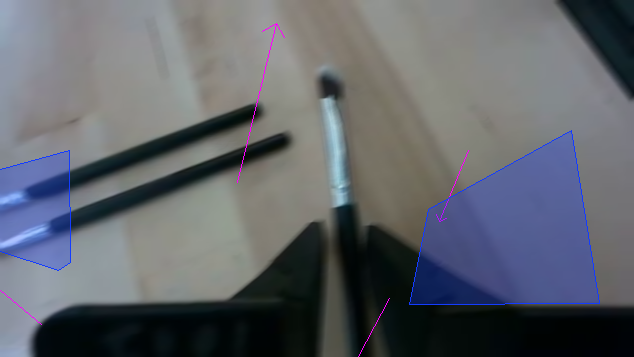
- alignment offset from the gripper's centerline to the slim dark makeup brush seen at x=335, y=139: Left 5 mm, then up 30 mm.
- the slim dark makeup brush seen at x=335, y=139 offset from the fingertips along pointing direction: 19 mm.
